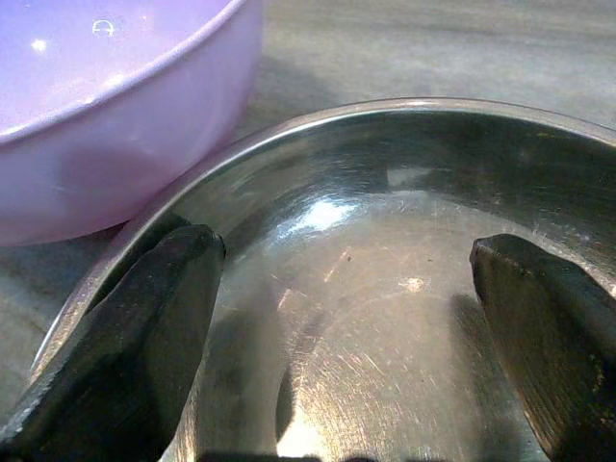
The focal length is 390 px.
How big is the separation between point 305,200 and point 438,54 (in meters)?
0.101

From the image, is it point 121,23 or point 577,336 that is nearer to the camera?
point 577,336

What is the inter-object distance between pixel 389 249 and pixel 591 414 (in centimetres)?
6.7

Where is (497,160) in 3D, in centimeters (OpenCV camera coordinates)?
(5.6, -1.9, 11.3)

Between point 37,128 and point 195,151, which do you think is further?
point 195,151

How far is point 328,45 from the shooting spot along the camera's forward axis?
180 millimetres

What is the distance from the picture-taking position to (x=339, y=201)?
0.409 ft

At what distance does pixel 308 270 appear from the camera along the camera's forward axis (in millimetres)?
119

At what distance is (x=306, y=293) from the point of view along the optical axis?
0.382 feet

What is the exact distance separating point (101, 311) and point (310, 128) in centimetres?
7.1

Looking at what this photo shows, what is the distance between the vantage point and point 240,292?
0.118m

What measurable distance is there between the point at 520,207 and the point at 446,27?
0.108 m

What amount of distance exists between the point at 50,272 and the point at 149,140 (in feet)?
0.201

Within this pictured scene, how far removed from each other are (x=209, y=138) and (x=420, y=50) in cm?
11.4

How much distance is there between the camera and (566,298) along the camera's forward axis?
6.6 cm

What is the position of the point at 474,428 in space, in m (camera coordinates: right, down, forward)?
(0.041, 0.049, 0.094)

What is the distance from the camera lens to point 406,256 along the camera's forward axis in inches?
4.72

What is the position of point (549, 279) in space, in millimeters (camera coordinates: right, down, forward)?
(45, 10, 71)

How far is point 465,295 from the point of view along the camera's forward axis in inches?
4.43

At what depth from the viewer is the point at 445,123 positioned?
11.1cm

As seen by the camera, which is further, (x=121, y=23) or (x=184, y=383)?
(x=121, y=23)

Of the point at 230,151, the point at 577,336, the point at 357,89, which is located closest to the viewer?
the point at 577,336

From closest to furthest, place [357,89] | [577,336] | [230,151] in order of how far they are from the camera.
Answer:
1. [577,336]
2. [230,151]
3. [357,89]
